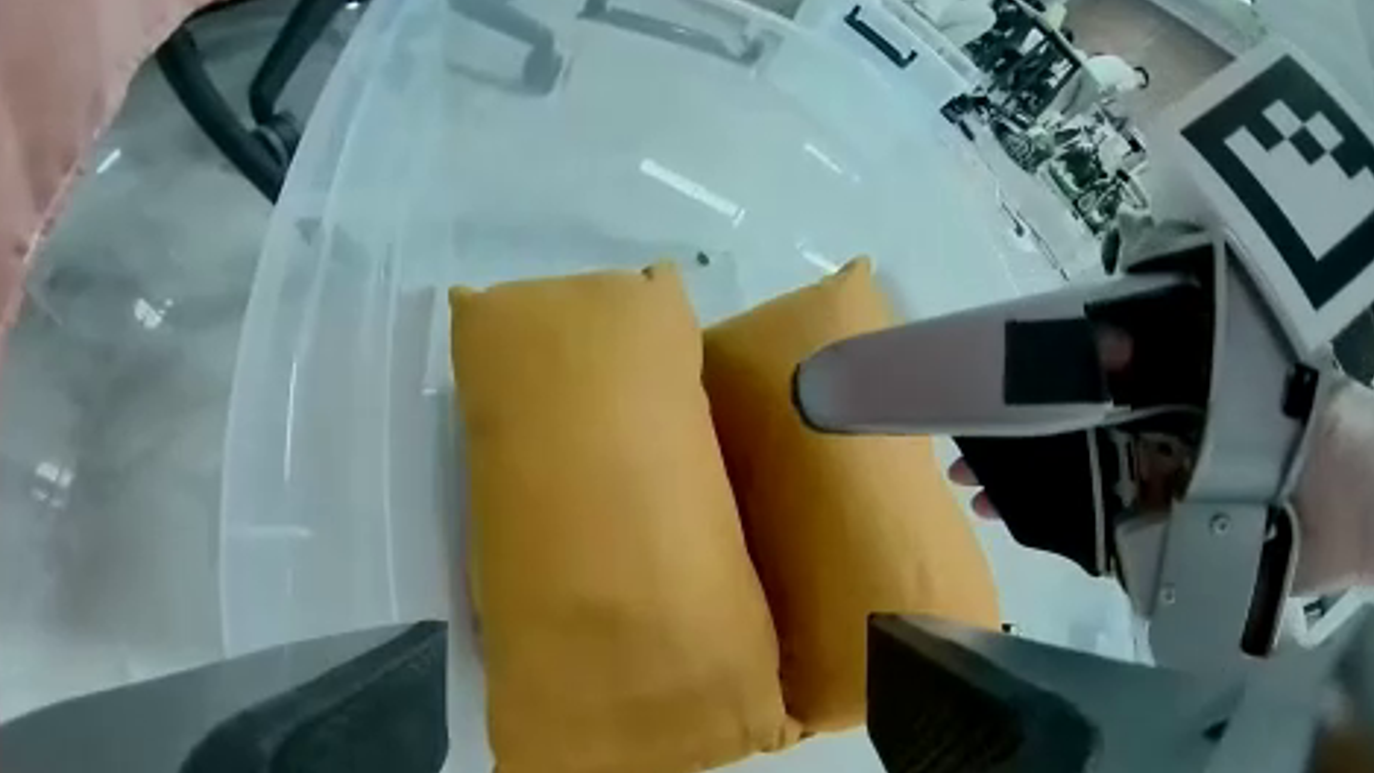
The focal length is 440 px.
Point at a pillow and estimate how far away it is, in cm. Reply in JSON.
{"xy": [631, 645], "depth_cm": 22.0}
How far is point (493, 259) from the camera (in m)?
0.446
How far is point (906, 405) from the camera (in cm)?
10.0
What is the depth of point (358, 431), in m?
0.338
